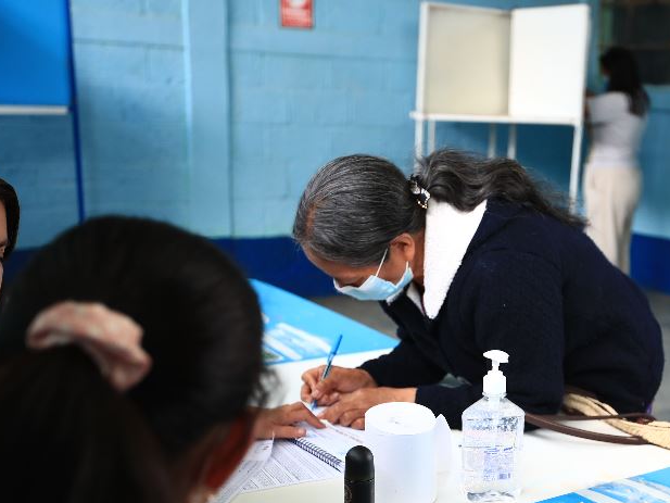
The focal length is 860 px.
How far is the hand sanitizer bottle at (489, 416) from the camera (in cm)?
119.1
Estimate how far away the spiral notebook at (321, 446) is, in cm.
139.9
